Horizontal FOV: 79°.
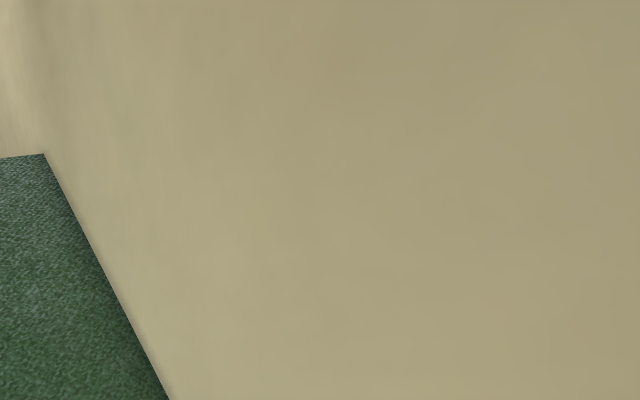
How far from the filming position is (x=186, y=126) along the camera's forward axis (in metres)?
0.260

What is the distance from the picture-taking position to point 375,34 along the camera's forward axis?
13.7 centimetres

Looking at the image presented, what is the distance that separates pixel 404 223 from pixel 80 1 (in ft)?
1.283

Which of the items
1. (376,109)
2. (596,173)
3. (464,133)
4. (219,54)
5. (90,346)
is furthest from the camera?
(90,346)

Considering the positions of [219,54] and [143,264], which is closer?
[219,54]

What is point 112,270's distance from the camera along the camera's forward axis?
0.507 m

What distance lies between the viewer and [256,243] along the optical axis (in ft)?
0.743

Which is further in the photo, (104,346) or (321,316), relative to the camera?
(104,346)

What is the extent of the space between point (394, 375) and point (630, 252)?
104 millimetres

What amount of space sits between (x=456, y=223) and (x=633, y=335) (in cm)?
5.3

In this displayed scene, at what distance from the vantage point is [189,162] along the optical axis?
0.881 feet

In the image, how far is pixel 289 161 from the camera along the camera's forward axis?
0.615 ft

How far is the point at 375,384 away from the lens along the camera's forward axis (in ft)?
0.580

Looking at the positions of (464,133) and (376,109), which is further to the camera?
(376,109)

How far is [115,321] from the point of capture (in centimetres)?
49.5

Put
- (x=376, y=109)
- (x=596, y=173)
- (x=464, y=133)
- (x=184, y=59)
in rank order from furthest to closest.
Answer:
(x=184, y=59) > (x=376, y=109) > (x=464, y=133) > (x=596, y=173)

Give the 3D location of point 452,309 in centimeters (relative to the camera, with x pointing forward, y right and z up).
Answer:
(13.8, 4.7, -3.9)

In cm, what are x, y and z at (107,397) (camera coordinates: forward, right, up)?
(42.4, -23.3, -21.7)

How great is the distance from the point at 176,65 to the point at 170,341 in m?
0.275

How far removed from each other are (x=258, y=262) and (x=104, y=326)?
14.47 inches

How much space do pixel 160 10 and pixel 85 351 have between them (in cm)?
40.3

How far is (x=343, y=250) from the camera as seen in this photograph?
17.3 cm

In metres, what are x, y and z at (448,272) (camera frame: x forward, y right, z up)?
(0.136, 0.045, -0.025)
